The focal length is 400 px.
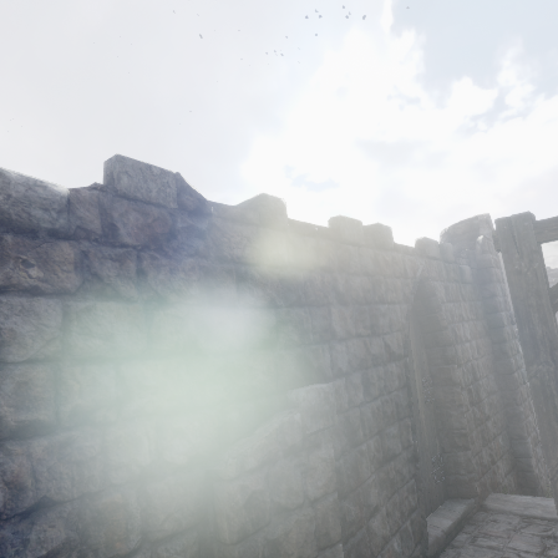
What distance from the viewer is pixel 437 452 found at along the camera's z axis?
7.22m

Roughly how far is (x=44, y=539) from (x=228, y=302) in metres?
2.08

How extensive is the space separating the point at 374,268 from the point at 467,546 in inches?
176

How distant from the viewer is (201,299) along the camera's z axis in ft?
11.0

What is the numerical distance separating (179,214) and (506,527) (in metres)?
7.19

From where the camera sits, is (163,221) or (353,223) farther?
(353,223)

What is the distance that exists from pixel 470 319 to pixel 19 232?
28.9 feet

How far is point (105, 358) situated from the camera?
2.64 meters

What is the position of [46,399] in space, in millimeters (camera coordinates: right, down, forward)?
(-1399, 723, 2318)

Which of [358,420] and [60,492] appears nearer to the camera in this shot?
[60,492]

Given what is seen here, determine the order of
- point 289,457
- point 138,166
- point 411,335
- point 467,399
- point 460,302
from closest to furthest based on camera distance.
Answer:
point 138,166
point 289,457
point 411,335
point 467,399
point 460,302

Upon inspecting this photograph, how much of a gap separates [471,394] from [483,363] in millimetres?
1246

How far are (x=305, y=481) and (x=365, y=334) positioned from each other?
2306mm

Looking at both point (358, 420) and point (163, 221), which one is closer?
point (163, 221)

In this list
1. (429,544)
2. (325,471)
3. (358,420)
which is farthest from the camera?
(429,544)

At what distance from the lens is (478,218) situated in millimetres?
11008

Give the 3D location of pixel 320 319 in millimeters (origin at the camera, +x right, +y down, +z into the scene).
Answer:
(468, 464, 4588)

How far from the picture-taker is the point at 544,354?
142 inches

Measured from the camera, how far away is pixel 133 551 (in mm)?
2538

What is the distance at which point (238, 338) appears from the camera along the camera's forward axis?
11.8 feet

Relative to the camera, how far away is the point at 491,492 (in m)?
7.90

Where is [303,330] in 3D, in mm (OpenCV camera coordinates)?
(250, 550, 4251)

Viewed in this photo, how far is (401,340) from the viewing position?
6.17 meters
